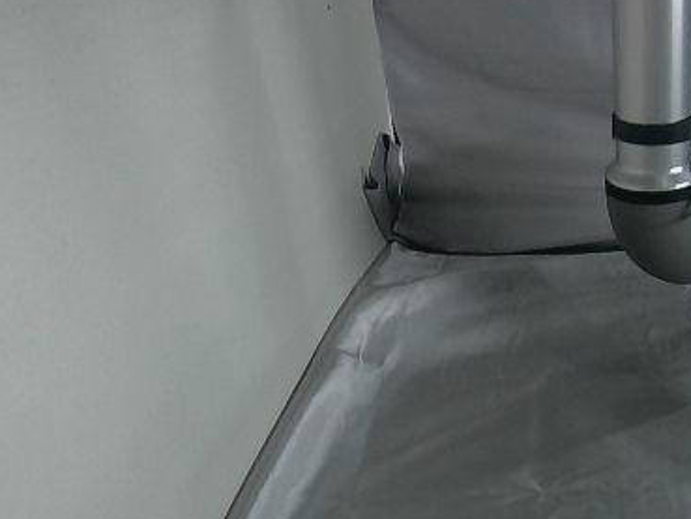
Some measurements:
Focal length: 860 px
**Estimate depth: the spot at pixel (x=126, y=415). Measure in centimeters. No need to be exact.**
Approx. 64 cm

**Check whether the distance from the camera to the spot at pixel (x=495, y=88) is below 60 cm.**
No

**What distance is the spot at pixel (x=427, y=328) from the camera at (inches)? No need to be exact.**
Approx. 41 in

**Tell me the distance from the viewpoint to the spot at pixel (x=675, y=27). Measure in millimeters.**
Approx. 722 mm

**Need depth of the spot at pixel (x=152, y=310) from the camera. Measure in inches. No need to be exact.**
Approx. 27 in

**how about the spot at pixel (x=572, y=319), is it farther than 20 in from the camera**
Yes

